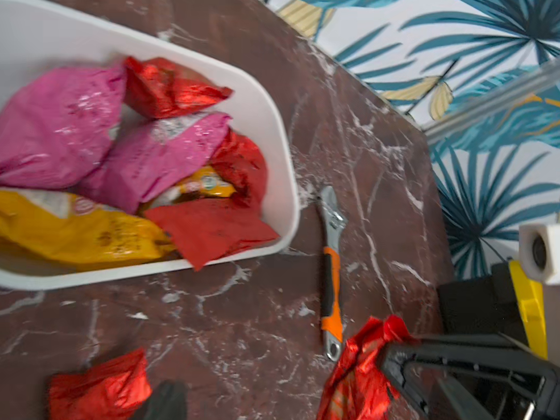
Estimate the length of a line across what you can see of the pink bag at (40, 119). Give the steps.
True span ~ 7.0 cm
Edge pixels: (39, 77), (43, 188)
Apparent span = sqrt((43 - 39)**2 + (188 - 77)**2) = 111 px
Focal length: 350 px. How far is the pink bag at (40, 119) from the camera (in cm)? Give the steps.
Depth = focal length * true span / apparent span = 350 * 7.0 / 111 = 22.1 cm
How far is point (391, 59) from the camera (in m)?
0.677
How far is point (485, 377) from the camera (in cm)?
17.7
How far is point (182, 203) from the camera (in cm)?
26.0
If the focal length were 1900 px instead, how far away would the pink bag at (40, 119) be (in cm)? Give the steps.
Depth = focal length * true span / apparent span = 1900 * 7.0 / 111 = 119.8 cm
